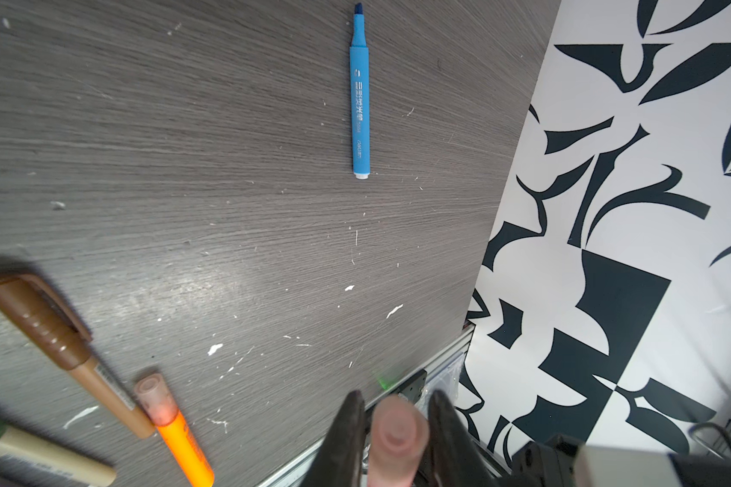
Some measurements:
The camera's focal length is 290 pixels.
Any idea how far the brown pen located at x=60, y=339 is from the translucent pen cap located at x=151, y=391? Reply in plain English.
The distance from the brown pen located at x=60, y=339 to the translucent pen cap located at x=151, y=391 is 6.3 centimeters.
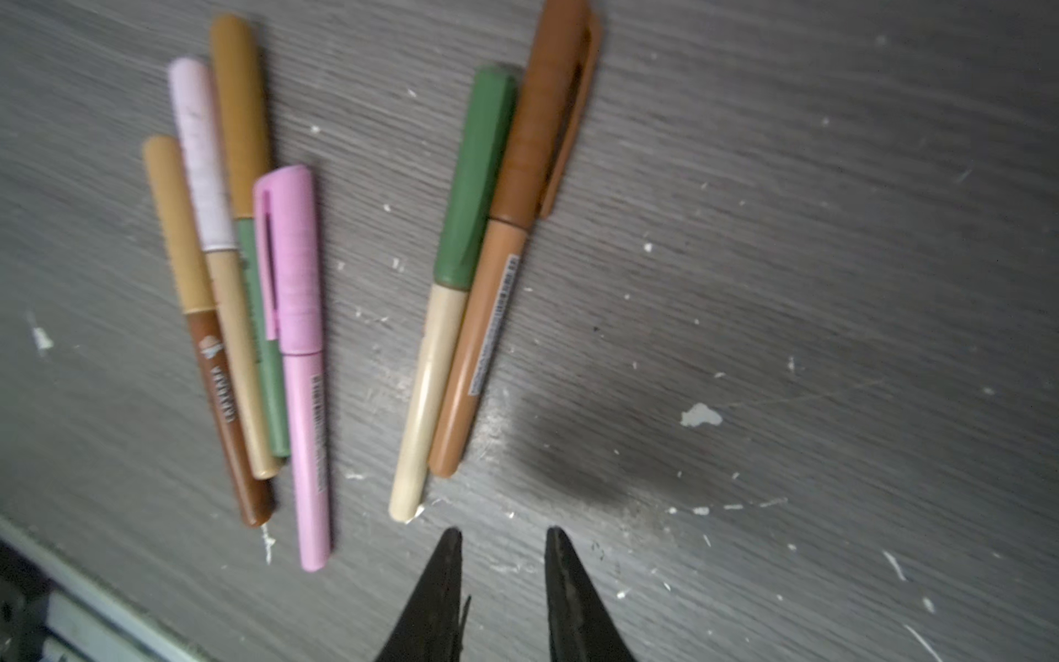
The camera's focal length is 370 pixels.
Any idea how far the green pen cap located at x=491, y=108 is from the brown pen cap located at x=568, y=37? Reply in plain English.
The distance from the green pen cap located at x=491, y=108 to the brown pen cap located at x=568, y=37 is 2.5 centimeters.
